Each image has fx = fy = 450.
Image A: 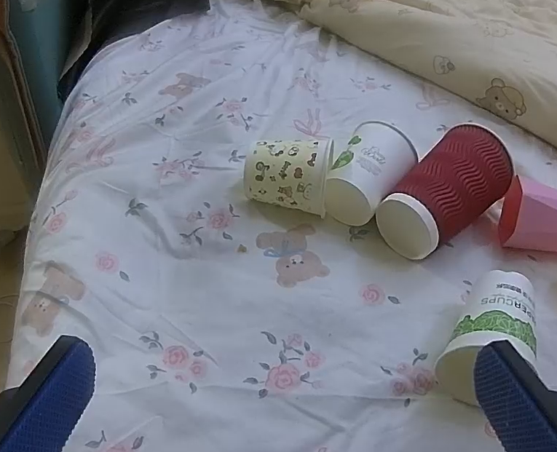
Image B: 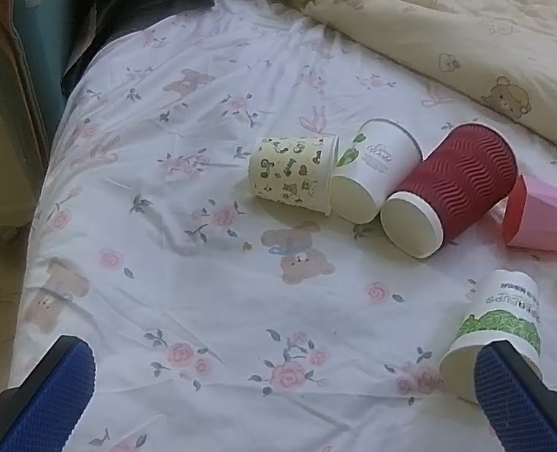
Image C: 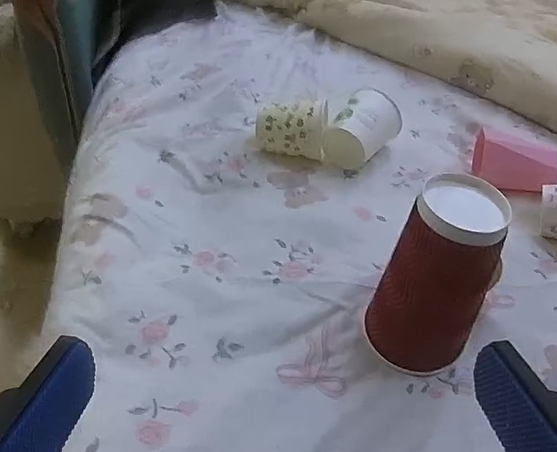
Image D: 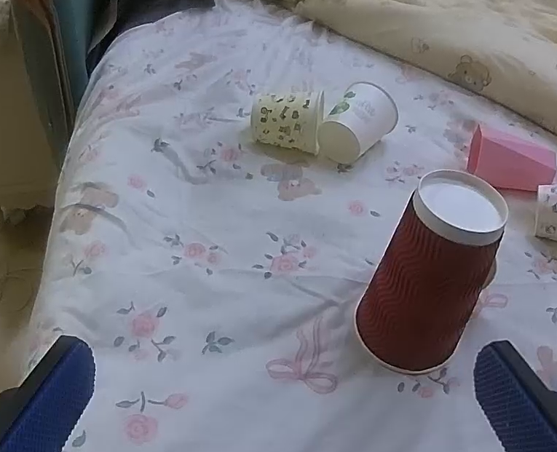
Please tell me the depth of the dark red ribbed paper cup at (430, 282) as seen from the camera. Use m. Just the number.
0.256
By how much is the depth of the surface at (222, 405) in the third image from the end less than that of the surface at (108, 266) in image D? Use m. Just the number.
0.058
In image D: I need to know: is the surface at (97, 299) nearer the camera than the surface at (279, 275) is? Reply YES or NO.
YES
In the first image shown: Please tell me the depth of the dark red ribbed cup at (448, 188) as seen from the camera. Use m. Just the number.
0.353
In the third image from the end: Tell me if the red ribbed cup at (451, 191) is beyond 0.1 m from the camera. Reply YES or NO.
YES
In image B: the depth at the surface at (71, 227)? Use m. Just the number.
0.350
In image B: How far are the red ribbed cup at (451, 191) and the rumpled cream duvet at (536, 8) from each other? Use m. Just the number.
0.620
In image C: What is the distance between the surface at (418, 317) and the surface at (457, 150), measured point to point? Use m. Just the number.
0.317
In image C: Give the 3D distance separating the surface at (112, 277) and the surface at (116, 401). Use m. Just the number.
0.108
